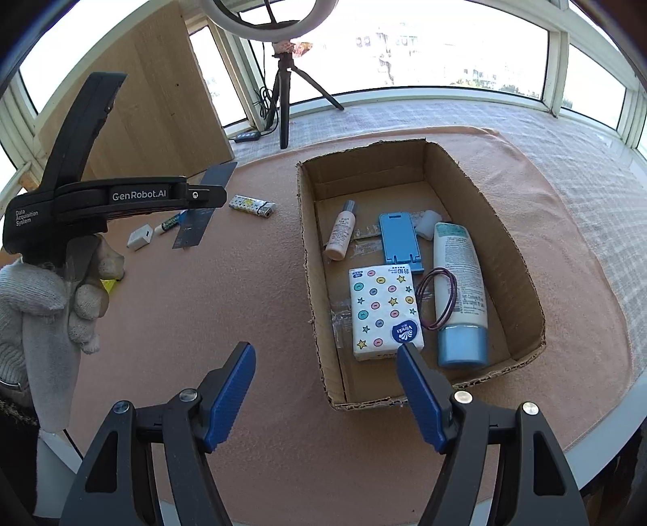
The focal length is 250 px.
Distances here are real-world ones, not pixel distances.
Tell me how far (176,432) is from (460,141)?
49.4cm

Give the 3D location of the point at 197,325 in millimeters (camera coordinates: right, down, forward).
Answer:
(-149, 52, 263)

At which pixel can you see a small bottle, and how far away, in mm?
(341,234), 247 mm

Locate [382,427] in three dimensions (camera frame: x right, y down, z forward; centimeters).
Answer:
(4.7, 12.0, 17.6)

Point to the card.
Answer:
(204, 210)

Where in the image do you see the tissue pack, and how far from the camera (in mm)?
(384, 310), 189 mm

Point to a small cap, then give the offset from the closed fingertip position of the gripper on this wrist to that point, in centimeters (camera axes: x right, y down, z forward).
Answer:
(428, 229), offset (10.9, -9.1, 11.4)

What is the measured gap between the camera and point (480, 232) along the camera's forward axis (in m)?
0.207

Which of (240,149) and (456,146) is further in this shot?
(240,149)

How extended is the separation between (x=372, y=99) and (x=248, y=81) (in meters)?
0.285

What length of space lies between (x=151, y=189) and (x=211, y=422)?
122 mm

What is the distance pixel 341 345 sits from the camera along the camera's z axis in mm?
213

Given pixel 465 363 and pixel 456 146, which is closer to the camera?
pixel 465 363

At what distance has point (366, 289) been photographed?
202 mm

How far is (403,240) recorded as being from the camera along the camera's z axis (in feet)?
0.812

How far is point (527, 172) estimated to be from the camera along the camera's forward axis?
0.908 ft

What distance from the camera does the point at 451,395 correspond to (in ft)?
0.233

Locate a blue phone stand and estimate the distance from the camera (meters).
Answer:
[400,240], 0.248 meters

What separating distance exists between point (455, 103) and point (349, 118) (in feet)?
0.935

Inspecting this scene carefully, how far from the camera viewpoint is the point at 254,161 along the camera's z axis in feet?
1.337

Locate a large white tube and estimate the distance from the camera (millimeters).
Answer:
(463, 291), 180 millimeters

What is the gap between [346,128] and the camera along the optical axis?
0.422 metres

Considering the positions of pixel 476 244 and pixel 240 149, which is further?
pixel 240 149
